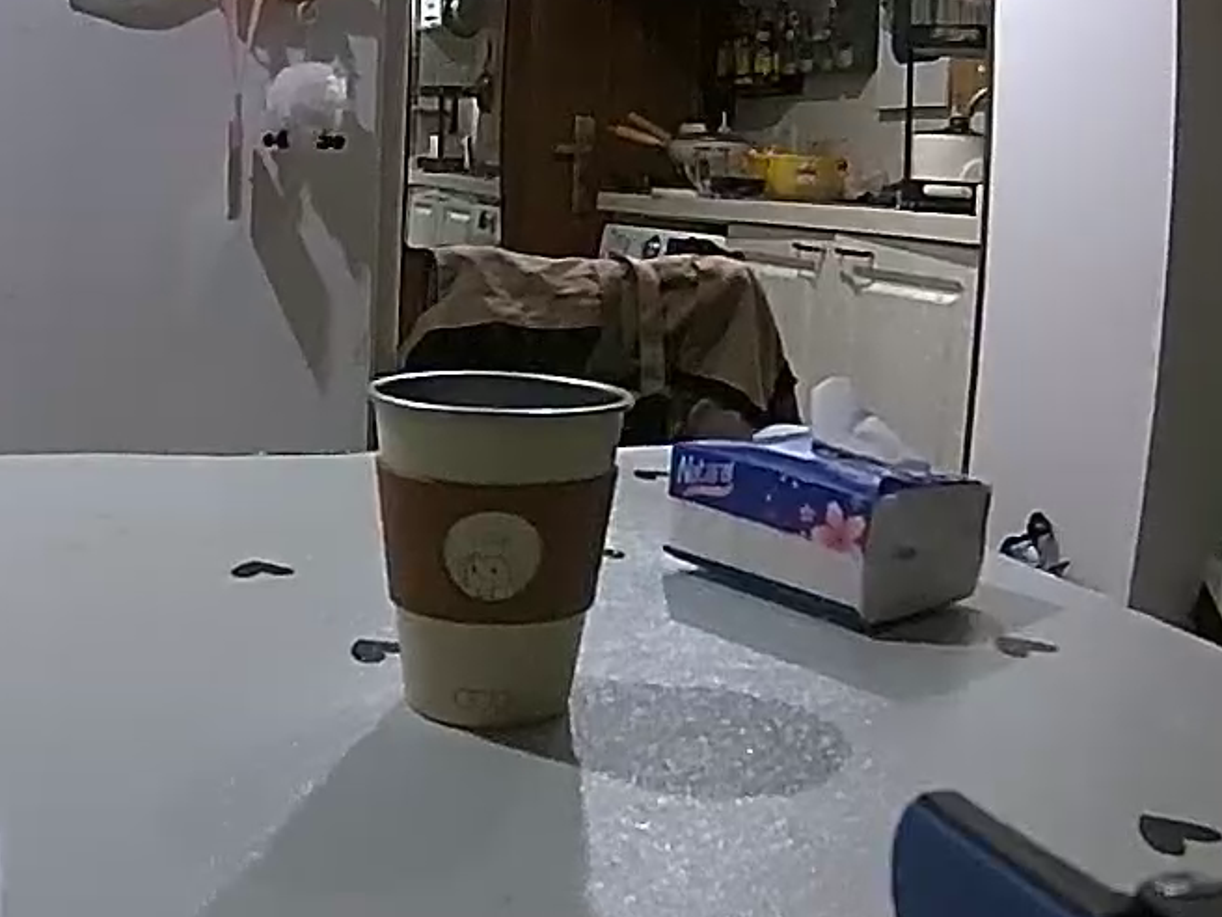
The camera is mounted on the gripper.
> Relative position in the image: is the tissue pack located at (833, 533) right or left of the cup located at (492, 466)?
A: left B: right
B
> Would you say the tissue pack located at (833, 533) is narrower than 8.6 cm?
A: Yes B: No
A
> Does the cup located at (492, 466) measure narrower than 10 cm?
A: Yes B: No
A
